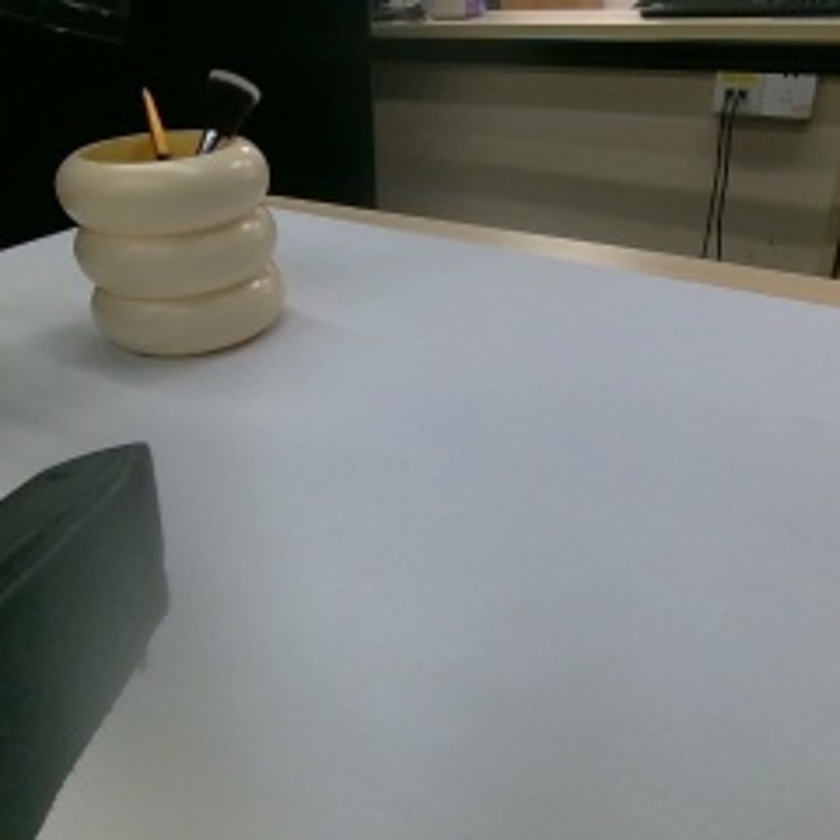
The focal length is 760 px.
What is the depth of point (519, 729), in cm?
19.8
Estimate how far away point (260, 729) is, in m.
0.201
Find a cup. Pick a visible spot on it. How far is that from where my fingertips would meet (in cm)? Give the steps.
Where the fingertips would meet: pixel (525, 463), depth ≈ 11.2 cm
Cup: pixel (173, 236), depth ≈ 36.3 cm
Ahead = object depth − fingertip depth = 36.3 − 11.2 = 25.1 cm
Right of the fingertips ≈ -14.8 cm
Down from the fingertips ≈ -9.4 cm
Straight-line distance = √(ahead² + right² + down²) = √(25.1² + (-14.8)² + (-9.4)²) = 30.6 cm
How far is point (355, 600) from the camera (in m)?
0.241
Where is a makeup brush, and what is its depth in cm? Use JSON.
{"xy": [232, 99], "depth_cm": 39.2}
